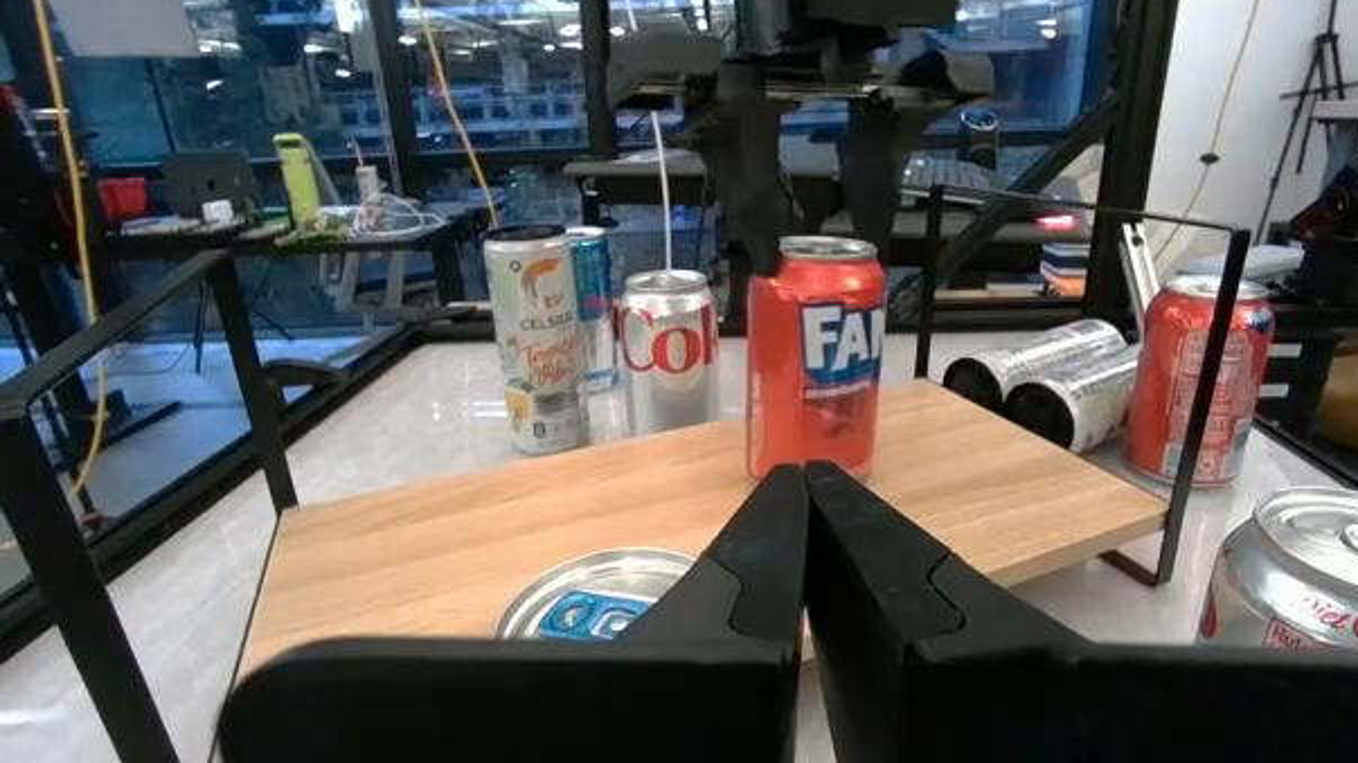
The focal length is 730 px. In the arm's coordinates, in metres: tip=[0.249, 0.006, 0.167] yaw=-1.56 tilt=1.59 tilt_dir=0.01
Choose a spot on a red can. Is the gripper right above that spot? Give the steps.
Red can: at (814, 358)
Where the gripper would land: below the image
Offset right in the image ≈ 0.029 m
Offset up in the image ≈ 0.222 m
Image right, in the arm's axes = (cos(yaw), sin(yaw)) = (cos(-1.56), sin(-1.56)) = (0.011, -1.000)
Image up, in the arm's axes = (-sin(yaw), cos(yaw)) = (1.000, 0.011)
Move = offset right × image right + offset up × image up = 0.029 × (0.011, -1.000) + 0.222 × (1.000, 0.011) = (0.222, -0.027) m
New position = tip + move = (0.249, 0.006) + (0.222, -0.027) = (0.471, -0.021) m
Distance to move = √(0.222² + (-0.027)²) = 0.224 m
Lined up (within 0.02 m)? 0.224 ≥ 0.02, so no
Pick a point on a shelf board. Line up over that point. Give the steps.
Shelf board: at (946, 482)
Where the gripper would land: below the image
Offset right in the image ≈ 0.104 m
Offset up in the image ≈ 0.244 m
Image right, in the arm's axes = (cos(yaw), sin(yaw)) = (cos(-1.56), sin(-1.56)) = (0.011, -1.000)
Image up, in the arm's axes = (-sin(yaw), cos(yaw)) = (1.000, 0.011)
Move = offset right × image right + offset up × image up = 0.104 × (0.011, -1.000) + 0.244 × (1.000, 0.011) = (0.245, -0.101) m
New position = tip + move = (0.249, 0.006) + (0.245, -0.101) = (0.494, -0.095) m
Distance to move = √(0.245² + (-0.101)²) = 0.265 m
Lined up to begin with (within 0.02 m)? 0.265 ≥ 0.02, so no
